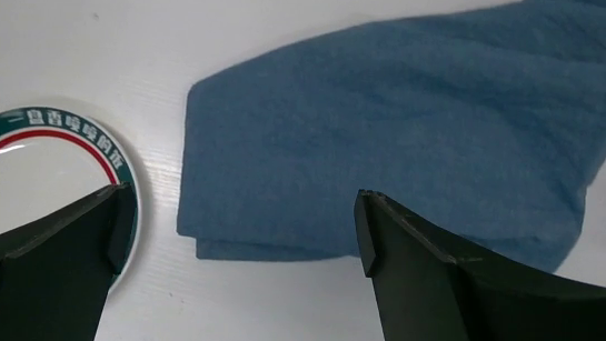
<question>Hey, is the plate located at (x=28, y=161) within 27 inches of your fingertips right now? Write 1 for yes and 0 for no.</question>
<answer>1</answer>
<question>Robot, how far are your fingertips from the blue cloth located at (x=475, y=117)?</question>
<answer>About 31.8 centimeters</answer>
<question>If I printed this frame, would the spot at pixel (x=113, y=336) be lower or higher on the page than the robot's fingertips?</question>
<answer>Lower</answer>
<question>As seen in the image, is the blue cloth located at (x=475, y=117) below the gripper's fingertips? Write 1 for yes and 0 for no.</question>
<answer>0</answer>
